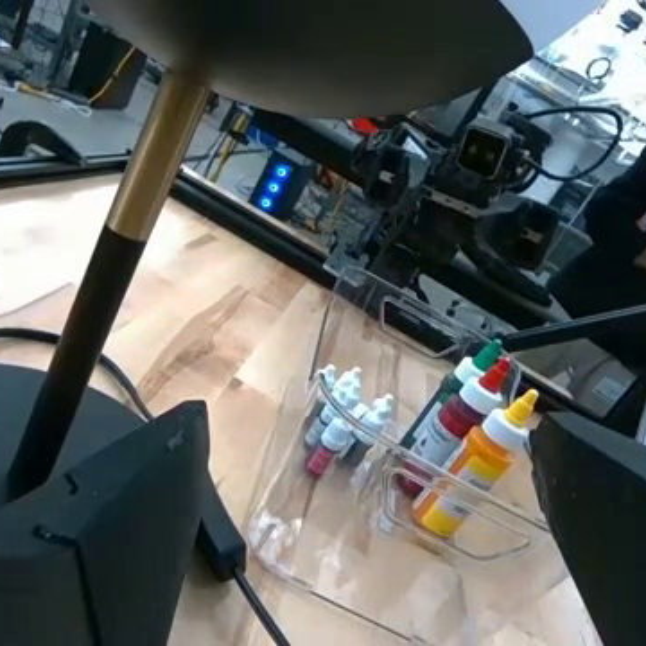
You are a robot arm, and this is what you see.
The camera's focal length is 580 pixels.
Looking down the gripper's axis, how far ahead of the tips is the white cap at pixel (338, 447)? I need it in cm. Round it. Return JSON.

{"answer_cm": 21}

